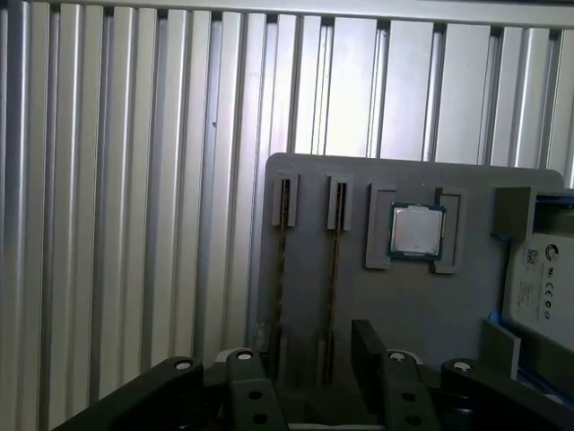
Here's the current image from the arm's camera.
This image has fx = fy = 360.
the ram at [334, 259] distance to camera ... 25 centimetres
depth to the square silver chip at [415, 231] ... 23 centimetres
the spot at [369, 221] z distance from camera ... 24 centimetres
the square silver chip at [415, 231] / the ram at [334, 259] distance ... 6 centimetres
sensor-to-spot at [320, 190] distance ... 25 centimetres
